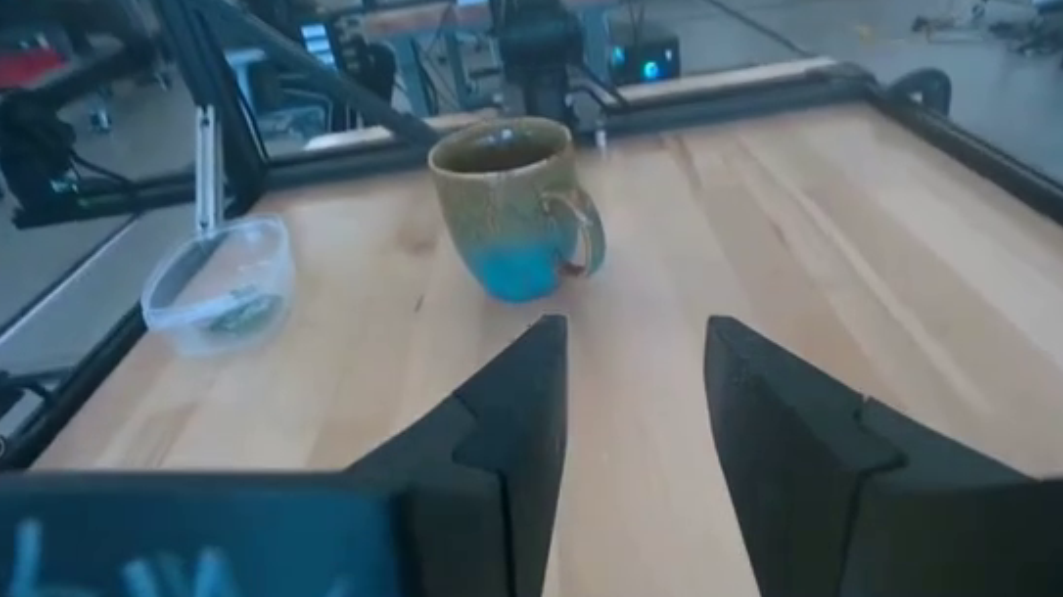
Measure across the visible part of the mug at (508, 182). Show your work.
Actual size ~ 13.8 cm
Edge pixels: (487, 122), (548, 292)
Apparent size = sqrt((548 - 487)**2 + (292 - 122)**2) = 181 px
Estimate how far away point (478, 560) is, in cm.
5.0
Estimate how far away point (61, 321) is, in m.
2.084
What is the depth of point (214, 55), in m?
0.674
